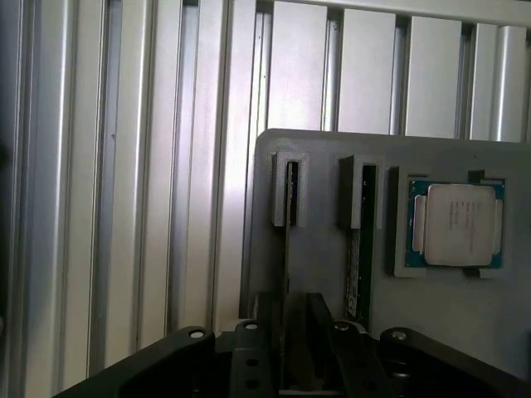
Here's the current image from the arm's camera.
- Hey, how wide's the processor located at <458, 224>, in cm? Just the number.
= 5.1
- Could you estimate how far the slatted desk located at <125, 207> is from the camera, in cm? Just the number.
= 17.6
